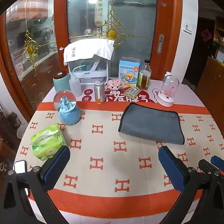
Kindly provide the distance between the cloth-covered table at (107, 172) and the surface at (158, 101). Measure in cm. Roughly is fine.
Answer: about 47 centimetres
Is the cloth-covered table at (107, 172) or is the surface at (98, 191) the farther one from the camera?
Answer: the cloth-covered table at (107, 172)
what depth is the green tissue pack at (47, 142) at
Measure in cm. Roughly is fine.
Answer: about 32 centimetres
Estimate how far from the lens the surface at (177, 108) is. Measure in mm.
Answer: about 544 millimetres
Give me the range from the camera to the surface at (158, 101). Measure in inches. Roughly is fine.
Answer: about 23 inches
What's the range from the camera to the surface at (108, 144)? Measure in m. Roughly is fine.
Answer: about 0.39 metres
